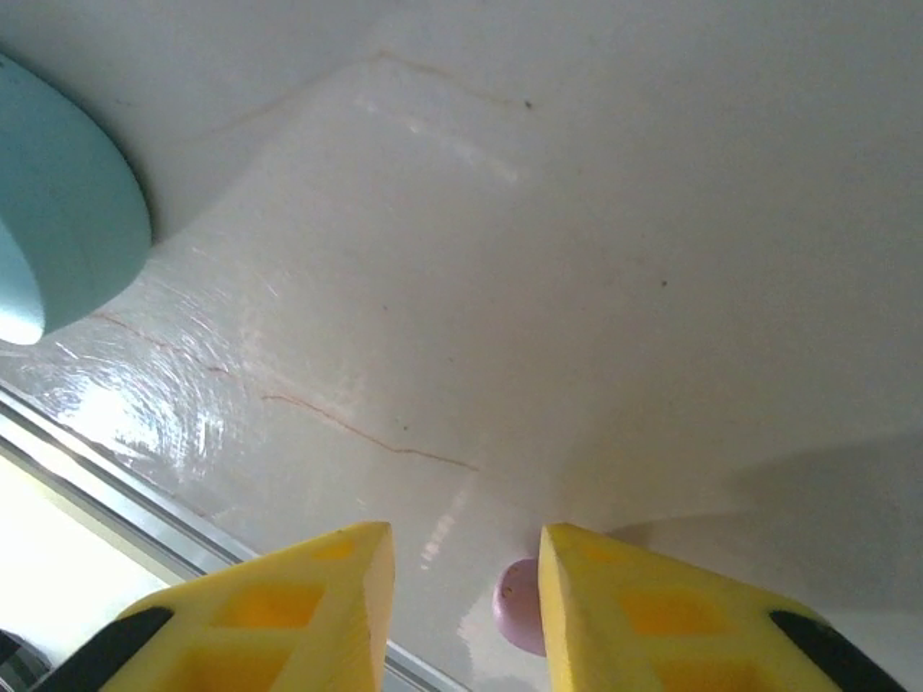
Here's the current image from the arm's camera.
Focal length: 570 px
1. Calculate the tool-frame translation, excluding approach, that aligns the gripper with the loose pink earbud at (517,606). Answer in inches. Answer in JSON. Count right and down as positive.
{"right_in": 0.3, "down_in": 0.4}
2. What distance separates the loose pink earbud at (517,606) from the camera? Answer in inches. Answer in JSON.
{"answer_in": 3.8}
